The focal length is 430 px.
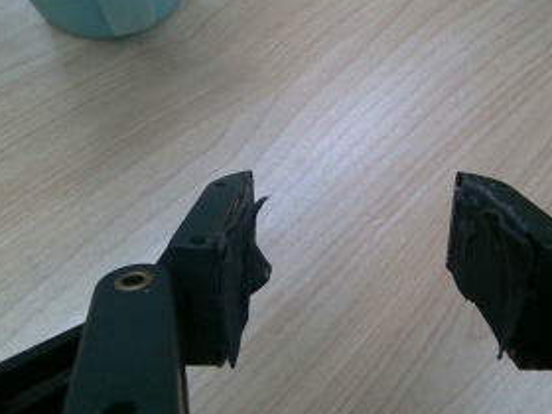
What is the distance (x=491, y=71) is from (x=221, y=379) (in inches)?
7.27

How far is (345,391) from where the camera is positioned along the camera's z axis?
0.493ft

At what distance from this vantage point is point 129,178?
0.575 ft

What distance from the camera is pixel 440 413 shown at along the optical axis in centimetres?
14.8

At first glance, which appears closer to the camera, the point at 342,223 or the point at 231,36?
the point at 342,223

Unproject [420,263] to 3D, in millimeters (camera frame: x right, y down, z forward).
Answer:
(58, 22, 167)

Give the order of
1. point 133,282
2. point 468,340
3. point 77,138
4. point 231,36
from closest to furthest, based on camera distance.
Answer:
point 133,282 → point 468,340 → point 77,138 → point 231,36

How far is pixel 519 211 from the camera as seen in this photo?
78 mm

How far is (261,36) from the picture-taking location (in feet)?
0.663

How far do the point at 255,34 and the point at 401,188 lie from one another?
0.328ft

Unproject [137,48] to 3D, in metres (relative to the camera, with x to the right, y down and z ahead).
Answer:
(-0.062, -0.072, 0.197)

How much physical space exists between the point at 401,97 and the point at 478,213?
0.395 ft

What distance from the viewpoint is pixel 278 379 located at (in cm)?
15.1

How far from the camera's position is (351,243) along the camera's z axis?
6.65 inches

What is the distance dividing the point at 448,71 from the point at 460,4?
4.6 centimetres

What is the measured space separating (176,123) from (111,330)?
133 millimetres

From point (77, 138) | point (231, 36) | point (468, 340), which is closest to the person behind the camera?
point (468, 340)

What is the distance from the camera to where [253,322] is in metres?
0.158

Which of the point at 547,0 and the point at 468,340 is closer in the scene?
the point at 468,340

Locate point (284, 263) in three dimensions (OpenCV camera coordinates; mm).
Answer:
(4, 22, 165)

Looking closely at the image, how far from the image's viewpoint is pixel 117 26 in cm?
16.1

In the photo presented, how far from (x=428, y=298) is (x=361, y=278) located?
27 millimetres

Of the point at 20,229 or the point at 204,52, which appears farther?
the point at 204,52
